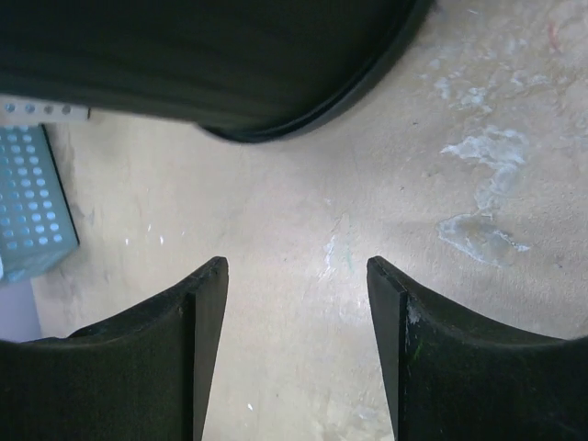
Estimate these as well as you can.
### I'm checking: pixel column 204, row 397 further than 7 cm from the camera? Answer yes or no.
yes

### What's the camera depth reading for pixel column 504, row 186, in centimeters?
It's about 15.0 cm away.

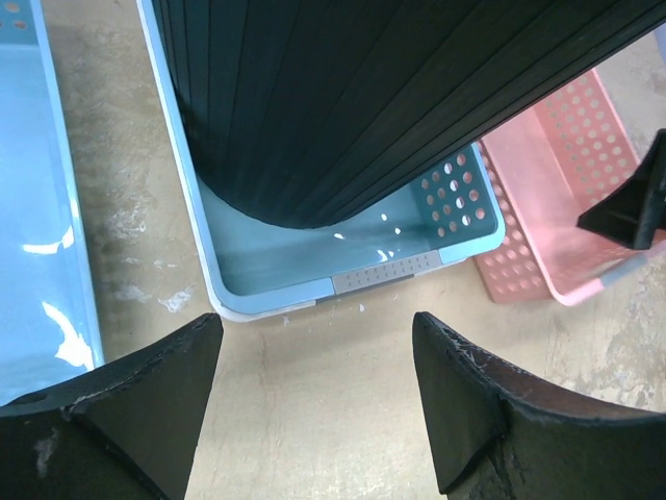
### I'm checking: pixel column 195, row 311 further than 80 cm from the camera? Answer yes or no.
no

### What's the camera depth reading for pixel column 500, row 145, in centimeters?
It's about 48.4 cm away.

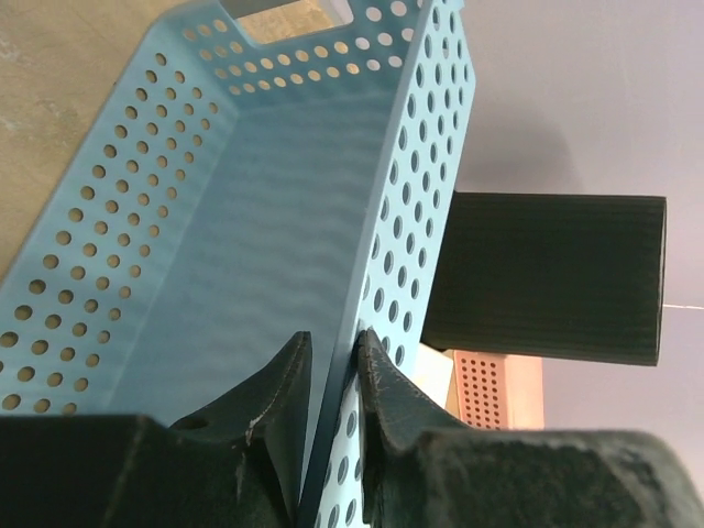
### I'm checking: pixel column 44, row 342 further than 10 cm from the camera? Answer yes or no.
yes

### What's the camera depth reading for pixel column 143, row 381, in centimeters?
It's about 24.0 cm away.

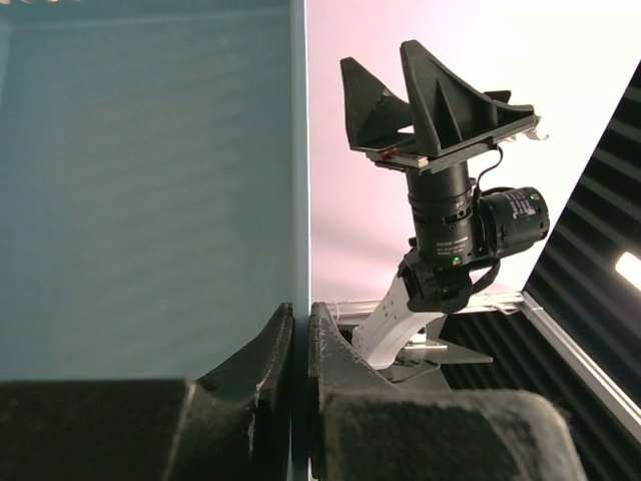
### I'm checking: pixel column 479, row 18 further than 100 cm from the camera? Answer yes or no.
no

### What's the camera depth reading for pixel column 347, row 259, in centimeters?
It's about 86.6 cm away.

